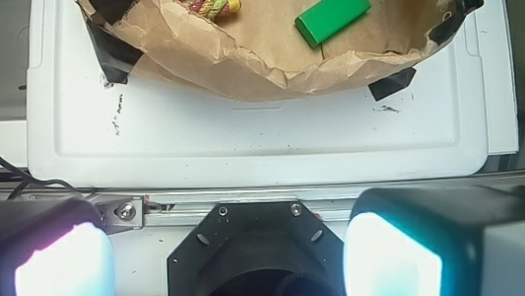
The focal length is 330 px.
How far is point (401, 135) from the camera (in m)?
0.277
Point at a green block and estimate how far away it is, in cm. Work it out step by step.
Pixel: (345, 5)
Edge pixels: (323, 0), (342, 28)
Size in pixels = sqrt((342 - 323)^2 + (28 - 0)^2) = 34 px
True size: about 2.8 cm
Distance from the camera = focal length * true size / size in pixels = 330 * 2.8 / 34 = 27.2 cm
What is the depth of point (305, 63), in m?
0.281
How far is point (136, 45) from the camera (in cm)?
18.2
